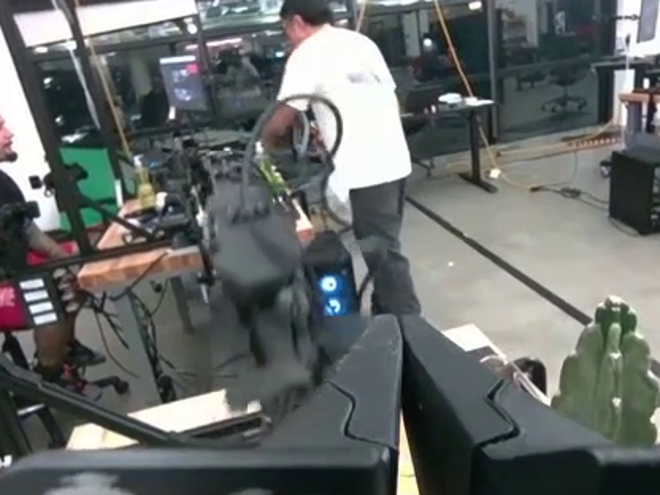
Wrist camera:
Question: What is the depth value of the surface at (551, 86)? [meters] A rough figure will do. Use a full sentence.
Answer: Relative to the camera, the surface at (551, 86) sits at a depth of 5.1 m.

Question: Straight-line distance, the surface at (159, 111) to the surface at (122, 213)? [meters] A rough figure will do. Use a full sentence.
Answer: Taking depth into account, the surface at (159, 111) and the surface at (122, 213) are 2.3 m apart.

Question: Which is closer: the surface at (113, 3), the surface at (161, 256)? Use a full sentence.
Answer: In the depth comparison of the surface at (113, 3) and the surface at (161, 256), the closer one is the surface at (161, 256).

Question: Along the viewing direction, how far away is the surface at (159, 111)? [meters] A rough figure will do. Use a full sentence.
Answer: From the viewpoint of this photo, the surface at (159, 111) is 4.3 m away.

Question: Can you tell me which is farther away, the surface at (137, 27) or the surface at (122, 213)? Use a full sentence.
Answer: Of the surface at (137, 27) and the surface at (122, 213), the one farther from the camera is the surface at (137, 27).

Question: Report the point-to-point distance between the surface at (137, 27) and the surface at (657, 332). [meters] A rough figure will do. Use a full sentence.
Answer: The segment joining the surface at (137, 27) and the surface at (657, 332) has a length of 4.6 m.

